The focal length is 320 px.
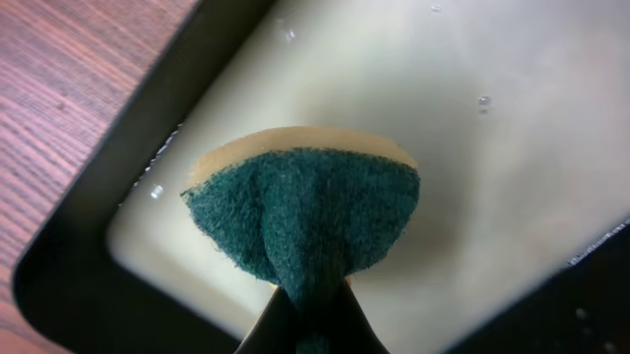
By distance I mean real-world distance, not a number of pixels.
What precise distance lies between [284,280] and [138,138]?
6.9cm

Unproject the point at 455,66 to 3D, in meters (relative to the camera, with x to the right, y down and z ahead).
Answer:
(0.053, -0.042, 0.120)

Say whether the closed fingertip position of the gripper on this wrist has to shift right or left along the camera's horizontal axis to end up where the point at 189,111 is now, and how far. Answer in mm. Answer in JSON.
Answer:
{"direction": "left", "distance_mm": 48}

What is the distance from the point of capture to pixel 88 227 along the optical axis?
5.02 inches

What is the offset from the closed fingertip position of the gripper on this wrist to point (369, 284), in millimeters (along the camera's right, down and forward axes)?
(27, 18, 59)

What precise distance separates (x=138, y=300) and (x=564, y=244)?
0.647 feet

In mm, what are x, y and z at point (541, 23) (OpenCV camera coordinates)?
(82, -56, 115)

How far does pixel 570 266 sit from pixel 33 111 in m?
0.242

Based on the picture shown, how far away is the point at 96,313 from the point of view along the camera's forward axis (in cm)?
13.0

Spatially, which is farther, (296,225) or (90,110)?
(90,110)

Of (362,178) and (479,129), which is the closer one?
(362,178)

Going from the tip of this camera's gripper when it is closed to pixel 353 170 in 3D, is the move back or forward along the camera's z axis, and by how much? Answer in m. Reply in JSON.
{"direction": "back", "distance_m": 0.017}

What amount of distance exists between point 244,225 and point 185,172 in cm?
6.7

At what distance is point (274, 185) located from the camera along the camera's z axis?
0.077m

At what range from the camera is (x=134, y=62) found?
0.397 ft

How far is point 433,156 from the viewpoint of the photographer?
13.2 centimetres

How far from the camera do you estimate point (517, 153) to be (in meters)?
0.132

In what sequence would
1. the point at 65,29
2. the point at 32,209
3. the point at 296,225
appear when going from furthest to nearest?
the point at 32,209 > the point at 65,29 > the point at 296,225

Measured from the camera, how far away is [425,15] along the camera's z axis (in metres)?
0.114

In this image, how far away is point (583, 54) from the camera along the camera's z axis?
0.119 meters

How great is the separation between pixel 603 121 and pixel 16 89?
234 mm

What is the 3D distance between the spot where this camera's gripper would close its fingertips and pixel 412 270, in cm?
7.4

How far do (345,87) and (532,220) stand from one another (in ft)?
0.338

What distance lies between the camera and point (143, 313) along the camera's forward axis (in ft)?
0.470

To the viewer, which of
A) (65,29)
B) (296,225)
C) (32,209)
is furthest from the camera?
(32,209)

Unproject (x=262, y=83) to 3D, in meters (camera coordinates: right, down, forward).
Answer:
(-0.020, -0.036, 0.122)

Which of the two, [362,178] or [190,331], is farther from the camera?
[190,331]
